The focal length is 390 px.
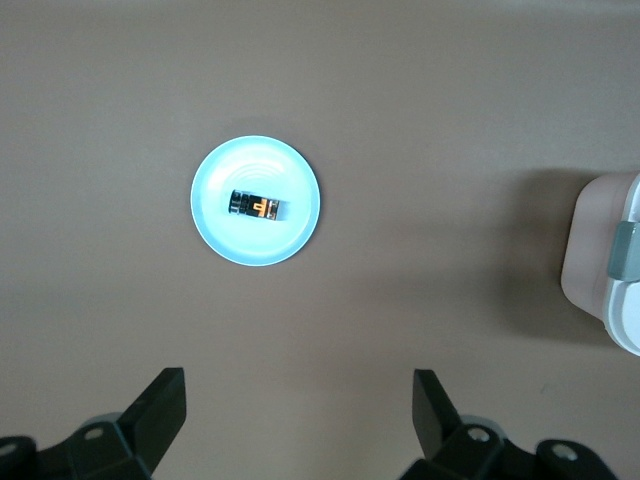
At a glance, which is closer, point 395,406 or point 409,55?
point 409,55

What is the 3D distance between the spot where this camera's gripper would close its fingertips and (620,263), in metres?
0.421

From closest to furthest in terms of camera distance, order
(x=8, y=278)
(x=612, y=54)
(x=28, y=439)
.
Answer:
(x=28, y=439)
(x=612, y=54)
(x=8, y=278)

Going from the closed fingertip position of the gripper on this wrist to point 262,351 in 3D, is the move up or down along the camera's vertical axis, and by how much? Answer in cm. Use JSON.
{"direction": "down", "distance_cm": 10.5}

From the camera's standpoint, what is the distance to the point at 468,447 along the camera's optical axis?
0.100 m

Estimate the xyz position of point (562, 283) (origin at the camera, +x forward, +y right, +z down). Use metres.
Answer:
(0.562, 0.350, 0.057)

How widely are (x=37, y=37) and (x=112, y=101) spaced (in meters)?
0.133

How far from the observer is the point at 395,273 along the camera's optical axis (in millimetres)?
581

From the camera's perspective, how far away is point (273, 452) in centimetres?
62.6

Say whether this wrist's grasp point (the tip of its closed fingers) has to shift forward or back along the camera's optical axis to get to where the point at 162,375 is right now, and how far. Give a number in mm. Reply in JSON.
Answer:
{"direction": "back", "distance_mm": 24}

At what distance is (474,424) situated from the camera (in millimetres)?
110

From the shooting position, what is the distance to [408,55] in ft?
1.766

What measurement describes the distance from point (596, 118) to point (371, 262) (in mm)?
377

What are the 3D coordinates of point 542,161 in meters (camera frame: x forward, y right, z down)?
(0.553, 0.315, -0.119)

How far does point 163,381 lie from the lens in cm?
13.7

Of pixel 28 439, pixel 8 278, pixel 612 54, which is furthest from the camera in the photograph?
pixel 8 278

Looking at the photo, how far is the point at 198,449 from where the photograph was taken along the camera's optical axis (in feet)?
2.065

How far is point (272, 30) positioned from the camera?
0.538m

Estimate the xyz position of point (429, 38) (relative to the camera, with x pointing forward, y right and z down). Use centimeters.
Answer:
(53.5, 14.8, -28.6)

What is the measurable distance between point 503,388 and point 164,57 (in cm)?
70.8

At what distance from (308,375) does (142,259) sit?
0.312 meters

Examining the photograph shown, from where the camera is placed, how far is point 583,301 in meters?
0.513

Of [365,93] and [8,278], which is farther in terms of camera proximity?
[8,278]

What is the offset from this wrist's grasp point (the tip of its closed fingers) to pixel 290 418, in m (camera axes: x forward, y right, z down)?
(0.453, -0.042, 0.216)

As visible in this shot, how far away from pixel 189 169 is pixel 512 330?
1.780 ft

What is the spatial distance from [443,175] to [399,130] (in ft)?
0.298
